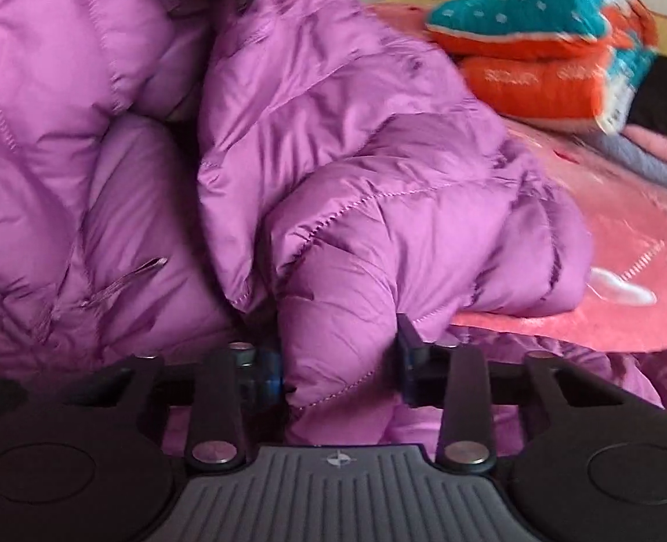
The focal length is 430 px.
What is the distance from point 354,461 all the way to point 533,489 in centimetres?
2.7

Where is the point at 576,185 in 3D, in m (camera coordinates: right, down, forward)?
(0.389, -0.132, 0.601)

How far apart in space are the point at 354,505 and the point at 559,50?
1080 millimetres

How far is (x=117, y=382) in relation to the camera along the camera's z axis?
8.2 cm

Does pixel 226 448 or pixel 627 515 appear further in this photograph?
pixel 226 448

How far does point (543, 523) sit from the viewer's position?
45 millimetres

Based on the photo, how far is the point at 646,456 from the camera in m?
0.049

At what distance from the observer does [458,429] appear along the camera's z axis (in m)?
0.066

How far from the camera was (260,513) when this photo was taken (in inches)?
2.02

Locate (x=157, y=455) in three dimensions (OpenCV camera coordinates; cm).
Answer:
(-2.7, 2.9, 5.8)

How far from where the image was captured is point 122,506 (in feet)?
0.157

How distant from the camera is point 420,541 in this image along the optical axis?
1.83 inches

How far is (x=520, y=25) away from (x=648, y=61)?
370 millimetres

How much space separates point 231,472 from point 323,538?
0.75 inches

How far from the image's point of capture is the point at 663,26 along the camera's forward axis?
0.922m

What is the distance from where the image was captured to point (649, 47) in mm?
790

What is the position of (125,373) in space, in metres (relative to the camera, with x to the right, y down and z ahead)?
(-0.045, 0.023, 0.084)

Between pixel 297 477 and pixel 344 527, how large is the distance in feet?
0.038

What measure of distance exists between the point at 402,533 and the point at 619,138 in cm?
110.0
